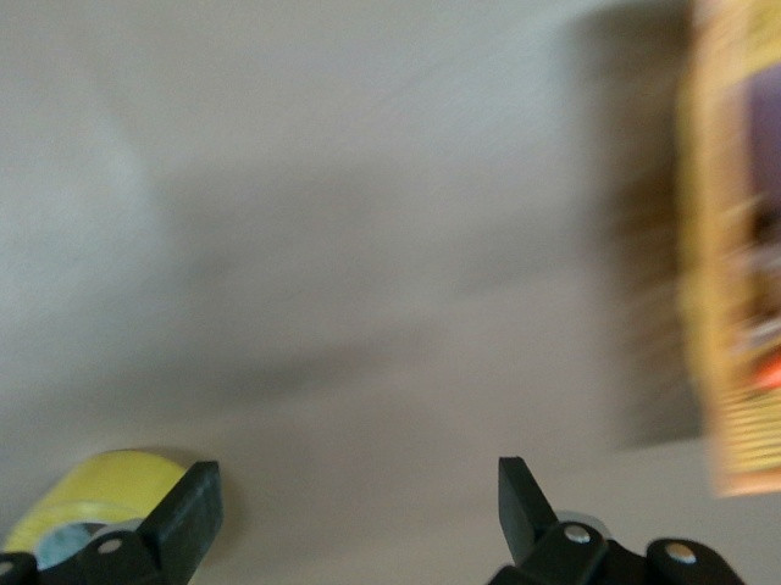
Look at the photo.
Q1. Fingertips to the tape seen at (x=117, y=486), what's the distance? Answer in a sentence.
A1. The Euclidean distance from the gripper fingertips to the tape seen at (x=117, y=486) is 8.1 in.

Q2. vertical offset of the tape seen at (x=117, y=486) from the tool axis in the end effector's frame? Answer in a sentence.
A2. In the gripper's own frame, the vertical correction needed to align with the tape seen at (x=117, y=486) is 2.8 in down.

